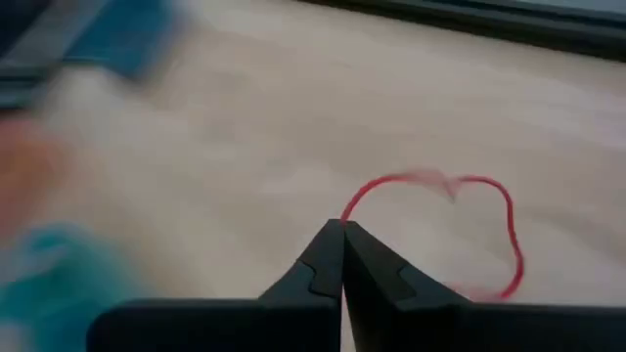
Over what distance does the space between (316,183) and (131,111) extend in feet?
0.875

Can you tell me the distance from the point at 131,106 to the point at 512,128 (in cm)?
39.9

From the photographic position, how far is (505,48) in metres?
0.241

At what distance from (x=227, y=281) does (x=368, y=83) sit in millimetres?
201

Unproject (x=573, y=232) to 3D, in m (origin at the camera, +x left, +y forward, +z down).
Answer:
(-0.152, 0.183, 0.031)

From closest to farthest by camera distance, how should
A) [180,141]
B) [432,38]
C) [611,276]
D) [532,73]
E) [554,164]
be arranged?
[611,276] < [554,164] < [532,73] < [432,38] < [180,141]

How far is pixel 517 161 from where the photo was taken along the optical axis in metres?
0.208

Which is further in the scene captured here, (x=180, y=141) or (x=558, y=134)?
(x=180, y=141)

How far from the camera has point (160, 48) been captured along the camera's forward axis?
40.8cm

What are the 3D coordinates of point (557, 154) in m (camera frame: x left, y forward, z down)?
(-0.156, 0.201, -0.016)

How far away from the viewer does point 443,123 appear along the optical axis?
23.6cm

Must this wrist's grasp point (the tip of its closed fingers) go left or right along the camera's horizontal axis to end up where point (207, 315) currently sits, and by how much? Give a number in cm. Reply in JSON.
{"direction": "left", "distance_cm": 2.2}

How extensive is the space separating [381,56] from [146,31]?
0.346m

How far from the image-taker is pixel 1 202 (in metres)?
0.404

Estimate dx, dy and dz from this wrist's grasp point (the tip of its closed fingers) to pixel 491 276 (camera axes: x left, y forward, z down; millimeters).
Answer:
(-96, 80, 40)

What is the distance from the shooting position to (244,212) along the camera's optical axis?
26.8 centimetres

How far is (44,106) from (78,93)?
7.1 centimetres

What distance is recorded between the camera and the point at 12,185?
0.412 m

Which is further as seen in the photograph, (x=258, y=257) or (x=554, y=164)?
(x=258, y=257)

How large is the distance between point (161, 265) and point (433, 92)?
0.888 ft

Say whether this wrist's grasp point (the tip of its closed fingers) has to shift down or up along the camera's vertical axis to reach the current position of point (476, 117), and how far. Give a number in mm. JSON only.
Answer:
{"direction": "up", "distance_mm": 63}

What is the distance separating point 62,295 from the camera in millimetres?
296

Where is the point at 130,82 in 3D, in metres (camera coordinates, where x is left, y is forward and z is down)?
(0.234, 0.404, -0.124)

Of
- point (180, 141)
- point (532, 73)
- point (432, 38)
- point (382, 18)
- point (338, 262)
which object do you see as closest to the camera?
point (338, 262)

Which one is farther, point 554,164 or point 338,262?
point 554,164

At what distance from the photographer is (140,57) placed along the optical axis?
41.8cm

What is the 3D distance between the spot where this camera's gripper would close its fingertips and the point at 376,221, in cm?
12.2
